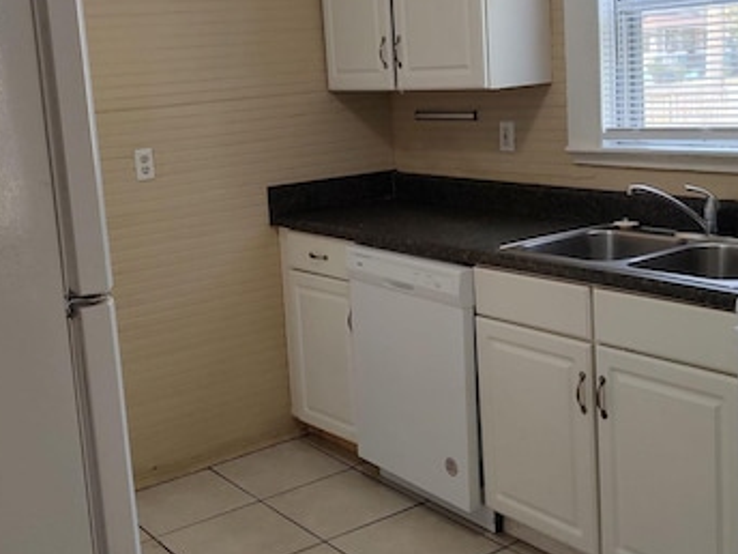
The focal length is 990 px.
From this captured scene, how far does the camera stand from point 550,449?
283 cm

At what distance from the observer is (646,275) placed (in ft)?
8.10

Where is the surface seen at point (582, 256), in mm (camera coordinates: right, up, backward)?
(674, 67, -3156)

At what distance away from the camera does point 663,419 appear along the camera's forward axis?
98.1 inches

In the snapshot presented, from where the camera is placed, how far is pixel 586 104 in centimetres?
328

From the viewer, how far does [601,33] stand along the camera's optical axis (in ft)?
10.5

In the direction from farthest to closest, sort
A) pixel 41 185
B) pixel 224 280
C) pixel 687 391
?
pixel 224 280 > pixel 687 391 > pixel 41 185

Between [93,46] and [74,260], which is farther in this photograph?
[93,46]

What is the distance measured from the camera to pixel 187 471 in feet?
12.4

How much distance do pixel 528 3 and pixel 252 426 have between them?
192cm

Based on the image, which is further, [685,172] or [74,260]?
[685,172]

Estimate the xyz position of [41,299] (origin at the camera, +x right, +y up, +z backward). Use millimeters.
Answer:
(-407, -28, -1230)

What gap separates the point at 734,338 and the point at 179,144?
6.96ft

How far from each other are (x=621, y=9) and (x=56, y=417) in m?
2.48

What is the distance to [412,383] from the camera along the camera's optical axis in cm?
323

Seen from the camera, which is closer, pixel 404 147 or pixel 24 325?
pixel 24 325

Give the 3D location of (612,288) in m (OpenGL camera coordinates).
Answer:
(0.62, -0.03, -2.54)

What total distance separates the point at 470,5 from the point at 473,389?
1.24 metres

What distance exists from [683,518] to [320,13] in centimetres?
234

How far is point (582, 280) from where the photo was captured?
2619mm

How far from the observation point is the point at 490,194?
3681 mm

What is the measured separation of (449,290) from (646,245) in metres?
0.63

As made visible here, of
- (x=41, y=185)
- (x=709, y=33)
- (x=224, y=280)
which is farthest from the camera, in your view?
(x=224, y=280)
